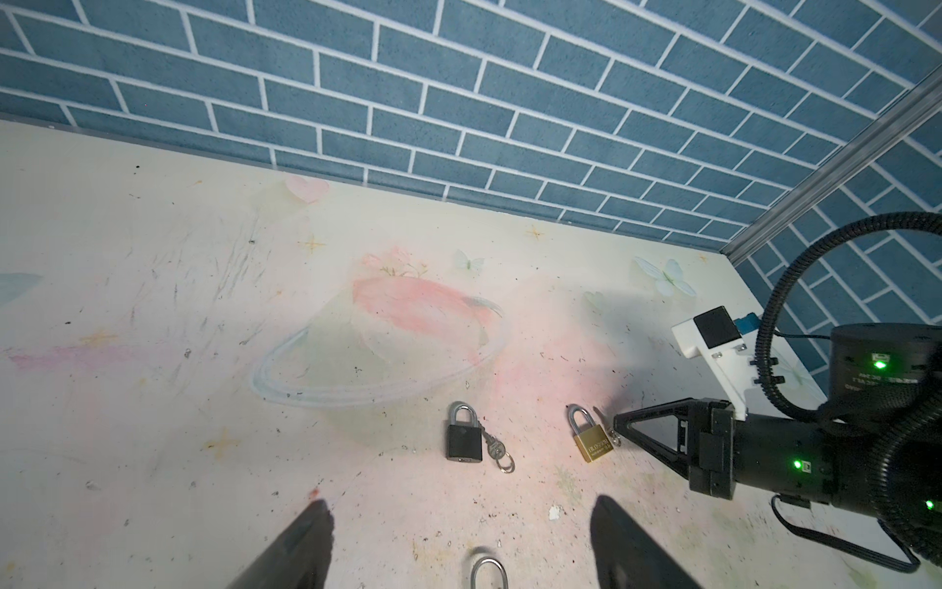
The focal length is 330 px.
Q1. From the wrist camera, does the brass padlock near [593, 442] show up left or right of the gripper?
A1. Right.

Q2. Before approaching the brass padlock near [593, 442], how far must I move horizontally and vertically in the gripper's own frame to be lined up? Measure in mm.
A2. Right 146 millimetres; down 175 millimetres.

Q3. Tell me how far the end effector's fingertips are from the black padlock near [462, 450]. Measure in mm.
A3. 214 millimetres.

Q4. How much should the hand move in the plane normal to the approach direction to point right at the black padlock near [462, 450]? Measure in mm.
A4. Right 7 millimetres; down 144 millimetres.

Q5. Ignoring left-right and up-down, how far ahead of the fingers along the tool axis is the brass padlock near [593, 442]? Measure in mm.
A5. 194 millimetres.

